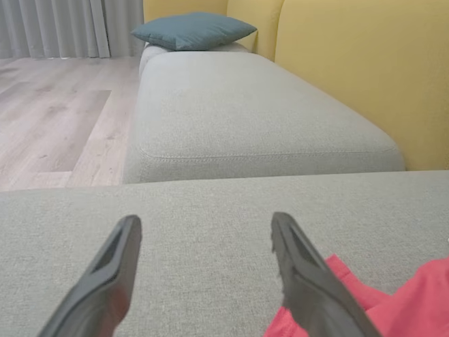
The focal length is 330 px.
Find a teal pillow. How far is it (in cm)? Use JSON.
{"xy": [196, 31], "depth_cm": 156.9}
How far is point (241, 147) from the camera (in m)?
0.621
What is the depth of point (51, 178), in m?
1.215
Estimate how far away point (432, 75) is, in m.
0.636
